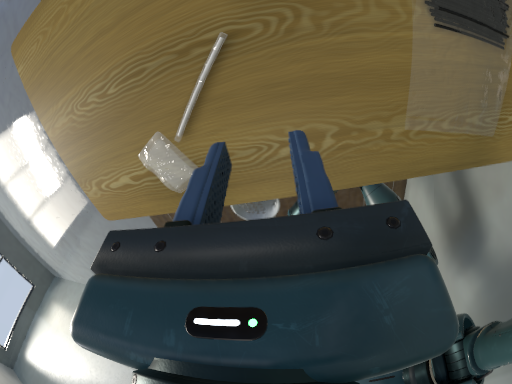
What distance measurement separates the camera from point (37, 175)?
5.297 ft

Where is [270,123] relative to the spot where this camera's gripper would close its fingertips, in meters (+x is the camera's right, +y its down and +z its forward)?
(0.021, -0.081, 0.203)

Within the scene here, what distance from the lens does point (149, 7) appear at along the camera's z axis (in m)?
0.237

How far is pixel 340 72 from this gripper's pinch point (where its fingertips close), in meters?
0.232

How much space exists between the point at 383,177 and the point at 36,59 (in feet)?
2.595

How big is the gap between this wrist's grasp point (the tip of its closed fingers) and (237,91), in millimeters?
216

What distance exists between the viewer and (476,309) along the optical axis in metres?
0.488

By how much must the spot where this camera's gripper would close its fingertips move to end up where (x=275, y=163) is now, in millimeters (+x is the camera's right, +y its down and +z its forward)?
(33, -22, 250)

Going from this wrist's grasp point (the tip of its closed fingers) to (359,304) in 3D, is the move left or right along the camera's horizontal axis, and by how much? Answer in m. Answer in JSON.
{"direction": "right", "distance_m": 0.020}

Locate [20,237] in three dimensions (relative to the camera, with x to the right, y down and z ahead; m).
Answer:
(-5.253, 1.015, 3.025)

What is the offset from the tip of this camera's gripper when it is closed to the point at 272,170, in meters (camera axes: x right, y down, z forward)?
(0.028, -0.010, 0.261)

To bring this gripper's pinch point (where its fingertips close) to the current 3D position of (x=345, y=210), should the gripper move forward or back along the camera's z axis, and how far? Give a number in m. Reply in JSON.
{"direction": "back", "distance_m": 0.086}

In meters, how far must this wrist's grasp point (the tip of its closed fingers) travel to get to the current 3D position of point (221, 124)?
0.236

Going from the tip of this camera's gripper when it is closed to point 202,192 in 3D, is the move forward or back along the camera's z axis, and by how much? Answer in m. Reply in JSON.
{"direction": "back", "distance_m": 0.043}

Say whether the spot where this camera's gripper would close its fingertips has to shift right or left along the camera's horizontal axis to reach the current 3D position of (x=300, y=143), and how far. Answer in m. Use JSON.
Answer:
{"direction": "right", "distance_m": 0.023}

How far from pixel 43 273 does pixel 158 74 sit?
6.672 meters

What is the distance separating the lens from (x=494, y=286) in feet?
1.343

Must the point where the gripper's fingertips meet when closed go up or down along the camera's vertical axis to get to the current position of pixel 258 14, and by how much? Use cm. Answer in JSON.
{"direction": "up", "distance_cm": 21.4}

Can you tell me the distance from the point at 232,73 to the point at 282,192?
0.786ft

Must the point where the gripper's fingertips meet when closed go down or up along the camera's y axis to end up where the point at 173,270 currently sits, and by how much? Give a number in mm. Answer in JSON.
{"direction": "down", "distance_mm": 51}
